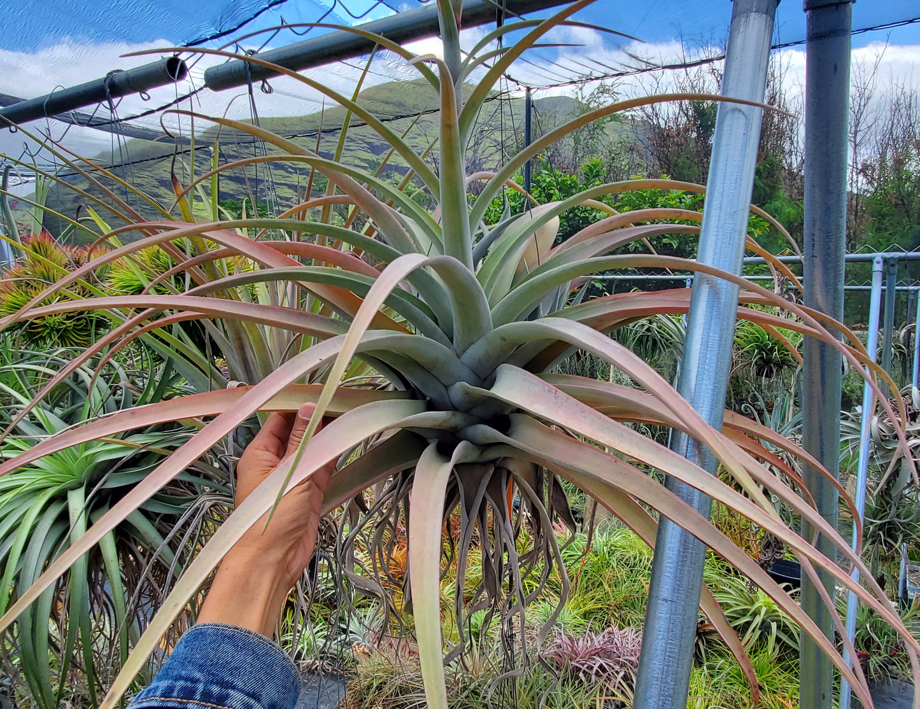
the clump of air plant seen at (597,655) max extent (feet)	0.9
